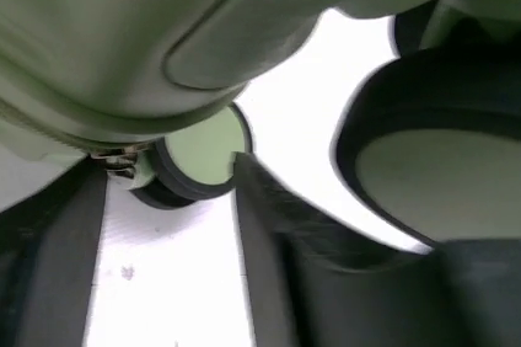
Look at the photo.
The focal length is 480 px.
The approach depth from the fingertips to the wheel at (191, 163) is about 2 inches.
